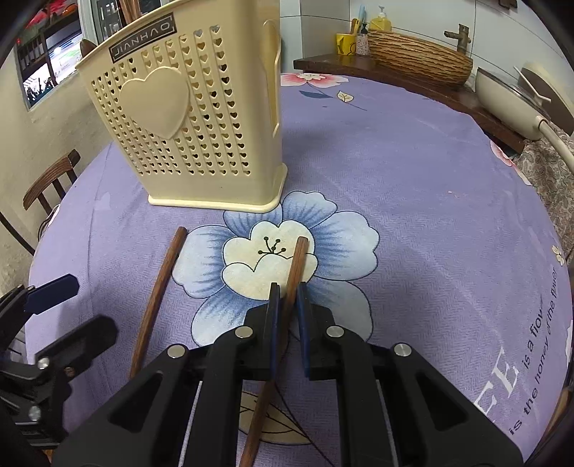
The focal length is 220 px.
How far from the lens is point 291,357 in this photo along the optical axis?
107 millimetres

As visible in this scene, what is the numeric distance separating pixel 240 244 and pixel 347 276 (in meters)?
0.07

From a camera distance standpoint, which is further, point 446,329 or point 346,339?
point 446,329

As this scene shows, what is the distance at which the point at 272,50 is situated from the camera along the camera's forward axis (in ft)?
0.33

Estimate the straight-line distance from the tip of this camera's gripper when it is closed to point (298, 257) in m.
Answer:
0.02

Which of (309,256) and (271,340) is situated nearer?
(271,340)

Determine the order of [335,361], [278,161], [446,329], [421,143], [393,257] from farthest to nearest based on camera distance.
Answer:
[421,143] > [278,161] > [393,257] > [446,329] > [335,361]

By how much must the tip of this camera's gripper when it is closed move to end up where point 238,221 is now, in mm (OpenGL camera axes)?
(-37, 44, -36)

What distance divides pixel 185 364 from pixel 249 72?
0.13 m

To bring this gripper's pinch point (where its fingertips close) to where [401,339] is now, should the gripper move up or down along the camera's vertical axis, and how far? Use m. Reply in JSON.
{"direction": "down", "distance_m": 0.025}

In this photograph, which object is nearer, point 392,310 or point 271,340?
point 271,340

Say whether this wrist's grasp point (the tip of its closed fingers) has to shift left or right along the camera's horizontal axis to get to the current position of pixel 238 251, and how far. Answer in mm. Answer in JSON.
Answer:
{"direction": "left", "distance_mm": 35}

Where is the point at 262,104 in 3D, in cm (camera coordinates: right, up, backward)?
(-1.3, 6.9, -10.6)

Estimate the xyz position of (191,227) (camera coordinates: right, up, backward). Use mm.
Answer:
(-76, 3, -165)

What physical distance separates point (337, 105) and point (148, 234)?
0.30 metres

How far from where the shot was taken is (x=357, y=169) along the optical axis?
0.19 m

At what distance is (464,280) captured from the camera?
0.12 meters

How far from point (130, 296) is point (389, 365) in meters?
0.17

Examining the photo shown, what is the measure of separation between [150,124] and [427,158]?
0.26 metres

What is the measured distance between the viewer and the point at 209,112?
0.10 m

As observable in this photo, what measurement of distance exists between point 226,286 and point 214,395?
89 millimetres

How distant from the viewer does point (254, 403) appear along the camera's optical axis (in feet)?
0.30

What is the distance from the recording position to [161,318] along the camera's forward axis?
122mm

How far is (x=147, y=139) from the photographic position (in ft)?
0.41

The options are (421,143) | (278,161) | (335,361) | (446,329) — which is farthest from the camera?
(421,143)

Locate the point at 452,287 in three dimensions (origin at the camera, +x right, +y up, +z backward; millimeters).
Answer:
(113, -38, -115)

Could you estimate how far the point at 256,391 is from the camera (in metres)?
0.10
